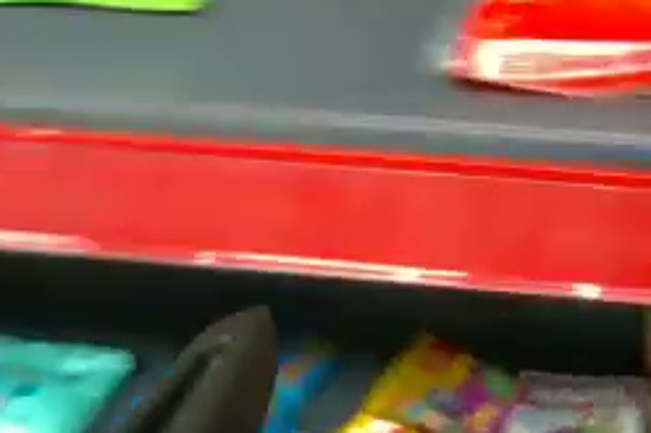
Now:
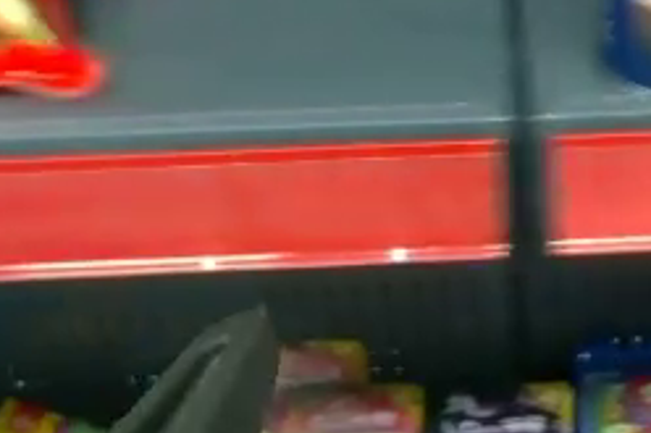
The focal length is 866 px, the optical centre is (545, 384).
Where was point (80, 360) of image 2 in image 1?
[493, 303]
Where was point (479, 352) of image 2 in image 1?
out of view
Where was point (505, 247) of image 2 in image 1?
out of view
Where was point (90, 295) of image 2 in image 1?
hidden
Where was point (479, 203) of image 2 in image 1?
out of view
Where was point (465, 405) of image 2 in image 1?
out of view
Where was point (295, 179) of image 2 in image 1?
out of view
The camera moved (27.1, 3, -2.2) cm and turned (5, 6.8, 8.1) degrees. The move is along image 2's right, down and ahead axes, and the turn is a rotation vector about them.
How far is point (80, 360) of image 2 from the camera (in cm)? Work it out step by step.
Match in image 1: (493, 303)
Lens distortion: small
Without the rotation = (493, 303) rotated by (-5, -6.8, -8.1) degrees = (384, 394)
Parallax in x = 384 - 80 = 304 px
Pixels from centre = 384 - 545 = -161 px
Depth = (focal length · move right - pixels from centre · move ahead) / parallax = (866 · 27.1 - (-161) · (-2.2)) / 304 = (23468.6 - 354.2) / 304 = 23114.4 / 304 = 76.0 cm
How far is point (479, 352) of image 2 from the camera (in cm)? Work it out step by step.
Match in image 1: out of view, so can't triangulate
Estimated depth ≈ 76.2 cm
